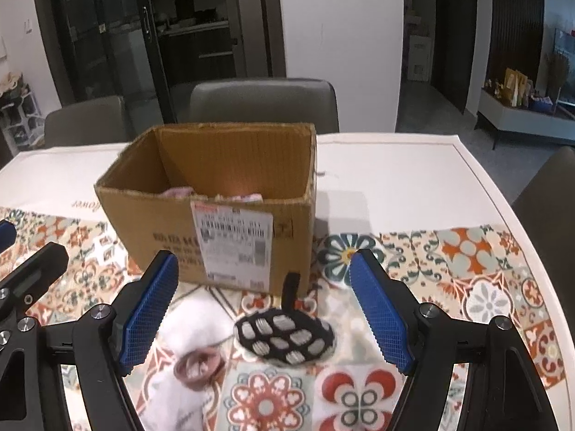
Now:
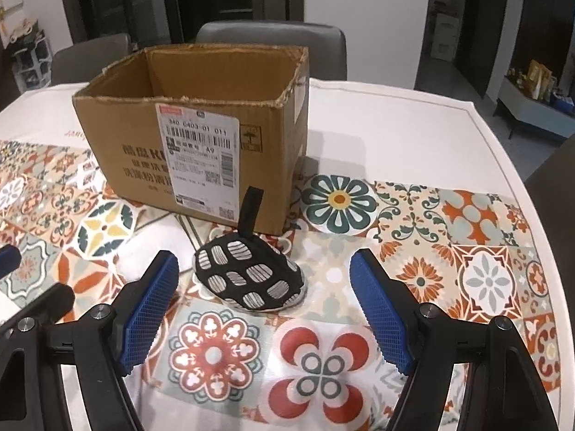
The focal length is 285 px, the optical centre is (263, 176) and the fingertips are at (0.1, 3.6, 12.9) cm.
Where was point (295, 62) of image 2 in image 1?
[304, 142]
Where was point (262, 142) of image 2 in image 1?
[293, 230]
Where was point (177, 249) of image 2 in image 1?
[215, 321]
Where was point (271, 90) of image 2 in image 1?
[288, 174]
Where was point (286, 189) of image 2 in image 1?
[309, 259]
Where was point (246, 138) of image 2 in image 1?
[279, 228]
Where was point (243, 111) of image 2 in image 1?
[277, 208]
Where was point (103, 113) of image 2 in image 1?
[133, 206]
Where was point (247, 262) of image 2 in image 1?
[291, 330]
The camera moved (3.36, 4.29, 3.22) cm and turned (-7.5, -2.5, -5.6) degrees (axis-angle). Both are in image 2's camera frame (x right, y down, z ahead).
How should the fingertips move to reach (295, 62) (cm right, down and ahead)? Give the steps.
In image 1: (304, 142)
Lens distortion: too large to triangulate
Depth by eye ~ 29.6 cm
Right of the camera ~ 3.5 cm
Down from the camera ~ -12.6 cm
From the fingertips = (right, down, depth) - fingertips = (3.5, -12.6, 29.6) - (0.1, 3.6, 12.9) = (3.4, -16.2, 16.7) cm
Between the fingers? no
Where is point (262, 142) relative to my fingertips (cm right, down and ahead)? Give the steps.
In image 1: (293, 230)
Lens distortion: small
Corrected for the turn = (293, 230) rotated by (7.5, 2.5, 5.6) degrees = (301, 196)
Shift in y = 196 - 142 = 54 px
Pixels from centre = 196 - 176 = 20 px
Depth = (focal length * move down - pixels from centre * move ahead) / shift = (285 * 4.29 - 20 * 3.22) / 54 = (1222.65 - 64.4) / 54 = 1158.25 / 54 = 21.4 cm
Right of the camera = (x - centre x) * depth / focal length = (262 - 263) * 21.4 / 285 = -0.1 cm
Down from the camera = (y - centre y) * depth / focal length = (142 - 176) * 21.4 / 285 = -2.6 cm
From the fingertips = (right, down, depth) - fingertips = (-0.1, -2.6, 21.4) - (0.1, 3.6, 12.9) = (-0.2, -6.2, 8.5) cm
Between the fingers? no
